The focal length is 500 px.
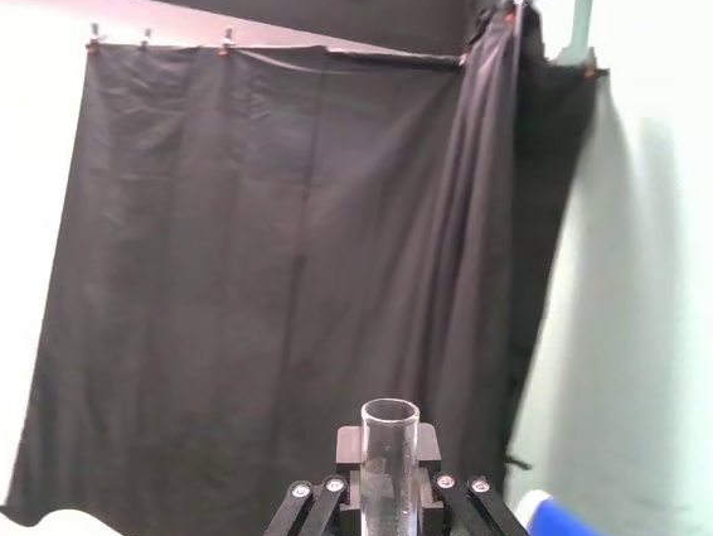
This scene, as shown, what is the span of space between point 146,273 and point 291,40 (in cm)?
166.9

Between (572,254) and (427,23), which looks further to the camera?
(427,23)

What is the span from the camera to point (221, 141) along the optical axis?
134.5 centimetres

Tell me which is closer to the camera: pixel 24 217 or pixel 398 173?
pixel 398 173

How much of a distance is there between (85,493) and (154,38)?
50.06 inches

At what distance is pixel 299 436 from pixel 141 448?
39.9 centimetres

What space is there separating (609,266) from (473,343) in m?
0.416

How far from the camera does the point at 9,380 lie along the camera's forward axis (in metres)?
1.754

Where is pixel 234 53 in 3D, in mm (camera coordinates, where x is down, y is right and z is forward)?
(-611, -346, 1405)

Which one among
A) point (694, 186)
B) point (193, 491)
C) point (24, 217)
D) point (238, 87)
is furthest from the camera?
point (24, 217)

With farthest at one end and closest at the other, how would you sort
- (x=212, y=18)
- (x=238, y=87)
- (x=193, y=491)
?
(x=212, y=18) > (x=238, y=87) > (x=193, y=491)

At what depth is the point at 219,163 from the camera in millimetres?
1332

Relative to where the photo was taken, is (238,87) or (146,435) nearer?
(146,435)

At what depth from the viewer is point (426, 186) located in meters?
1.283

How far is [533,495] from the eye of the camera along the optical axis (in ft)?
1.785

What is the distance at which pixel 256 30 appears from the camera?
2.496 metres

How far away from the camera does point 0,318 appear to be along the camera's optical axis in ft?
5.892

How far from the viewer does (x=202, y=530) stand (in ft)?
3.972

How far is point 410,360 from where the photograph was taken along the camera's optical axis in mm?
1085

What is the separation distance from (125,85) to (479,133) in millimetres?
1007

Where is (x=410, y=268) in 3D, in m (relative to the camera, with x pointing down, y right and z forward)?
(0.000, 0.131, 1.221)

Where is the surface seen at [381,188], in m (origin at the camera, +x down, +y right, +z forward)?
(-0.205, 0.063, 1.283)

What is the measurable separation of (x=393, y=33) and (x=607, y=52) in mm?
1475
